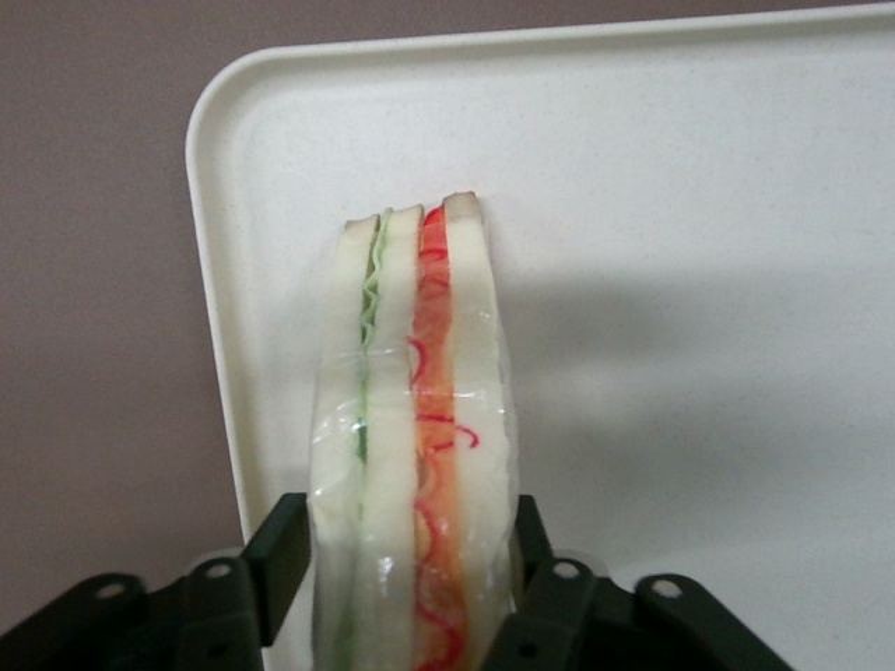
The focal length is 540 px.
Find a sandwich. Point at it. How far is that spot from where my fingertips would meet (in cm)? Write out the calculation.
Where the fingertips would meet: at (411, 516), depth ~ 16.3 cm
Sandwich: at (413, 446), depth ~ 12.6 cm
Ahead = object depth - fingertip depth = 12.6 - 16.3 = -3.7 cm
Right of the fingertips ~ 0.3 cm
Down from the fingertips ~ -2.8 cm
Total distance = sqrt(ahead**2 + right**2 + down**2) = sqrt((-3.7)**2 + 0.3**2 + (-2.8)**2) = 4.6 cm
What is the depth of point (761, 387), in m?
0.199
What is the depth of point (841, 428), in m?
0.201
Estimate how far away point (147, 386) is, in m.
0.204
